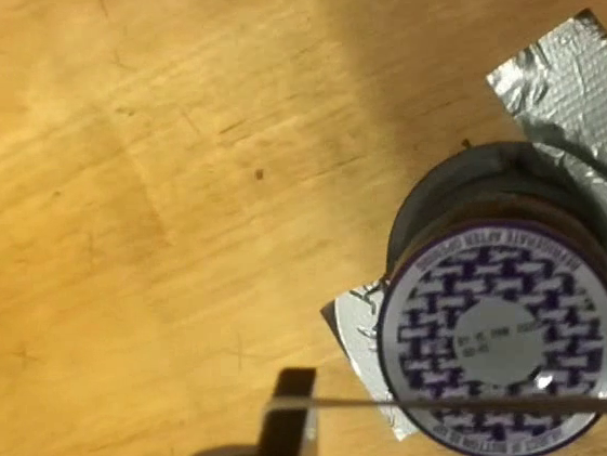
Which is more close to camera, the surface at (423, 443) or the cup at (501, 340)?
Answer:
the cup at (501, 340)
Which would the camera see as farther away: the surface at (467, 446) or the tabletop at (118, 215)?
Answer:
the tabletop at (118, 215)
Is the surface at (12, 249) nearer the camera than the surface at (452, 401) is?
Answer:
no
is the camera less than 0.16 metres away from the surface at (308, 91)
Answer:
no
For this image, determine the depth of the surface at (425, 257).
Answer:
approximately 0.206 metres
